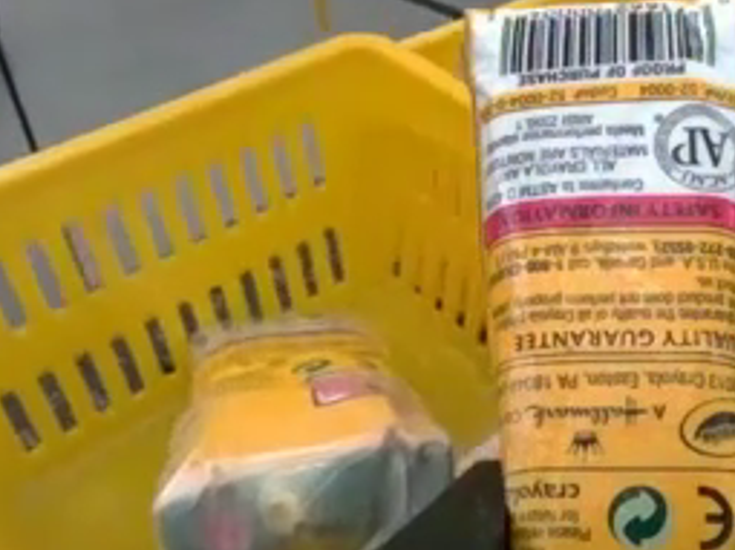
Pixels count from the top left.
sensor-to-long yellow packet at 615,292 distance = 88 millimeters
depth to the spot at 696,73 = 89 millimeters
